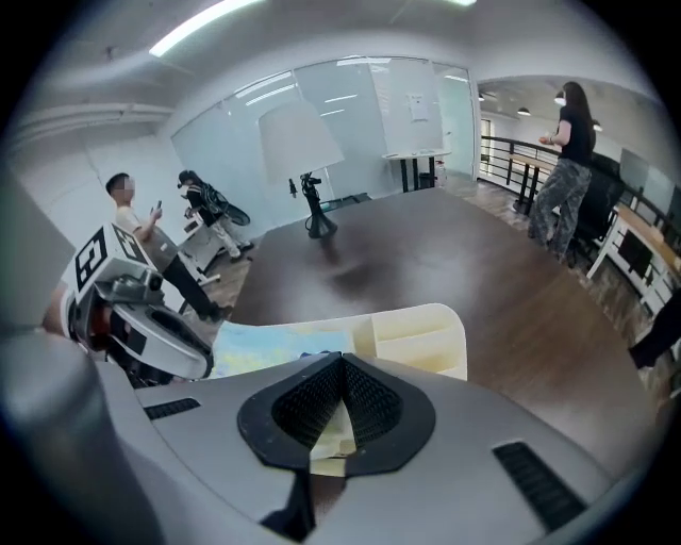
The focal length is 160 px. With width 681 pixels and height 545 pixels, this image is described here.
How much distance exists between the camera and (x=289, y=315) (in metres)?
0.291

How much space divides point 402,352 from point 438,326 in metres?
0.039

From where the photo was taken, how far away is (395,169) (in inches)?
92.13

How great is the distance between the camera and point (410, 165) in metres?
2.186

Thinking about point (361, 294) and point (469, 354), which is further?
point (361, 294)

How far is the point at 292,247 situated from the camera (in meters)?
0.487

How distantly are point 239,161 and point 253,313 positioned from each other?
2.747 meters

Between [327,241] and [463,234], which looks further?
[327,241]

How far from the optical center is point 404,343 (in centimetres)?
12.0

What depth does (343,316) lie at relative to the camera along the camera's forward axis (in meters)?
0.265

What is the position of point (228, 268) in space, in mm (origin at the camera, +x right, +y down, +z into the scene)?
(-1679, -95, 2107)

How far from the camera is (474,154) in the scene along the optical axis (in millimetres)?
2224

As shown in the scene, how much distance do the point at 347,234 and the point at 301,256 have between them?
147 millimetres

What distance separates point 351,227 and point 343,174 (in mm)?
2334

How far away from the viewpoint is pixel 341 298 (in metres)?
0.295

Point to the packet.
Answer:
(270, 342)

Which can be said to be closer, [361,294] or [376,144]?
[361,294]

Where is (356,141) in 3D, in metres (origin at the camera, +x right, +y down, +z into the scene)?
(0.232, -2.016, 2.009)
